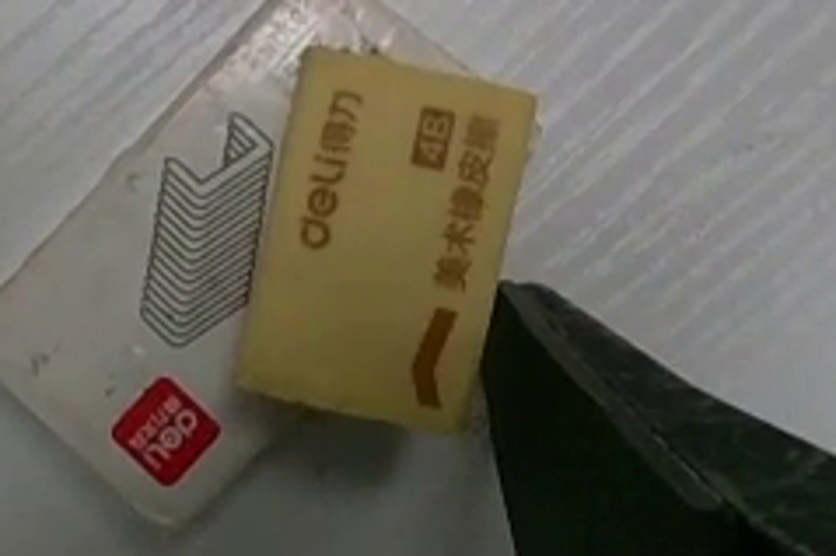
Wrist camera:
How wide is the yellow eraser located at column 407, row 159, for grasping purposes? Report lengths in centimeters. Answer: 2.2 cm
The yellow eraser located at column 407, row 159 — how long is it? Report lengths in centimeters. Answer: 3.2 cm
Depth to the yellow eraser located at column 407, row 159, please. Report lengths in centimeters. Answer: 12.7 cm
